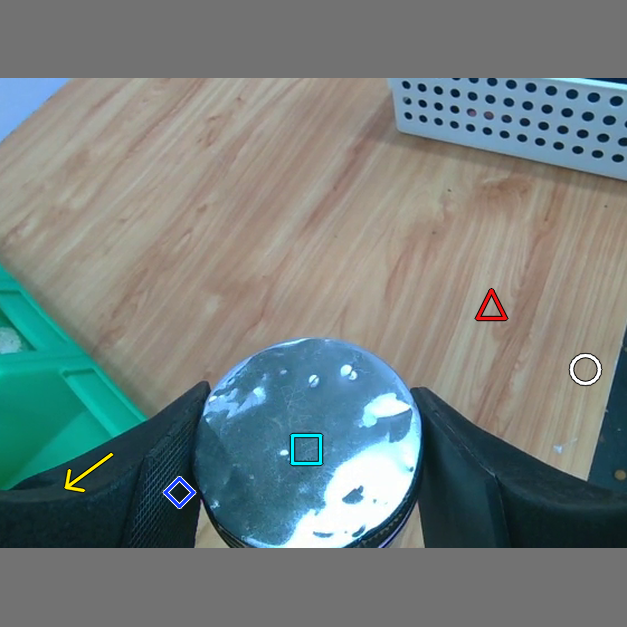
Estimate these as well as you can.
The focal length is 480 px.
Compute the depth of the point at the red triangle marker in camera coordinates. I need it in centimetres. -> 34.9 centimeters.
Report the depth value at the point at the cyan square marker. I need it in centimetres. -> 11.4 centimeters.
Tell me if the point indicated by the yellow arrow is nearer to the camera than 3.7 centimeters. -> No.
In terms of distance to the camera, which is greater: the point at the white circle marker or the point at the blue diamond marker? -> The point at the white circle marker.
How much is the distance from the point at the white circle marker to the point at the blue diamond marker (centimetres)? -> 30.2 centimeters.
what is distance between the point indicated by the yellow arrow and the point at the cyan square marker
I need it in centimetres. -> 5.6 centimeters.
